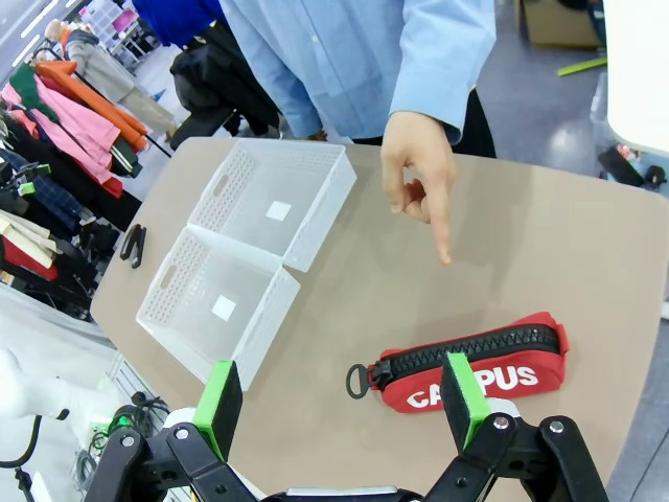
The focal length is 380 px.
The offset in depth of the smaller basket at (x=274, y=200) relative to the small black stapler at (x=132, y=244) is -16cm.
